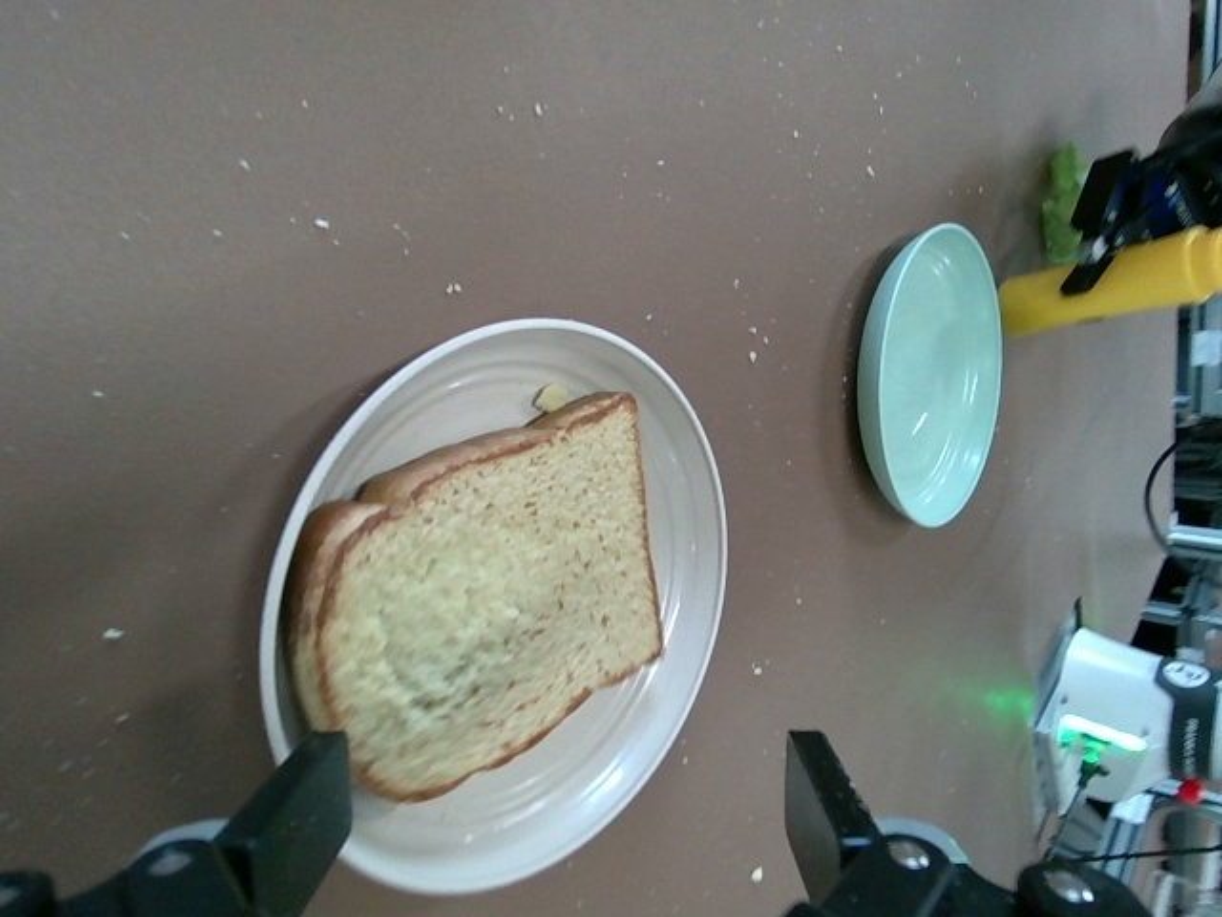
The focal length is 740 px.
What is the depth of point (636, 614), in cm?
30.0
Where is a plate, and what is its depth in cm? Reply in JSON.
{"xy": [930, 342], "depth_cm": 51.1}
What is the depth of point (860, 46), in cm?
42.5
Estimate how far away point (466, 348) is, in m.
0.237
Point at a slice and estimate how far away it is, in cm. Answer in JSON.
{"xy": [472, 597], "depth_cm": 24.3}
